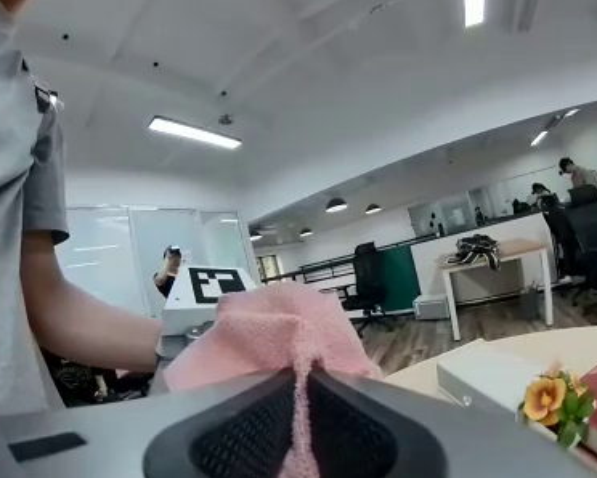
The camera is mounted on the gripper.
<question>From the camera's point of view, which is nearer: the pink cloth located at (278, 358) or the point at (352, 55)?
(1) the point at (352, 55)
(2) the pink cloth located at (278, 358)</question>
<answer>2</answer>
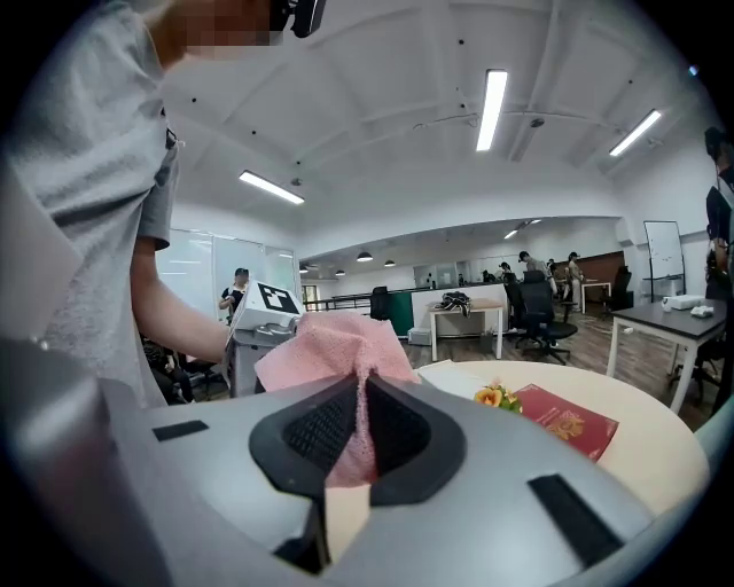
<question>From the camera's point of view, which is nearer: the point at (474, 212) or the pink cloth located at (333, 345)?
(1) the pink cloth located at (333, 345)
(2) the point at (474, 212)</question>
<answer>1</answer>
